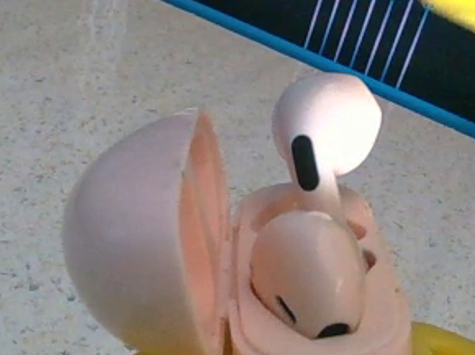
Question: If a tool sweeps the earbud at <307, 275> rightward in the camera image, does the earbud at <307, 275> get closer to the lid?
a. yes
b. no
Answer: b. no

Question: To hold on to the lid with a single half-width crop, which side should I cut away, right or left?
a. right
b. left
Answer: a. right

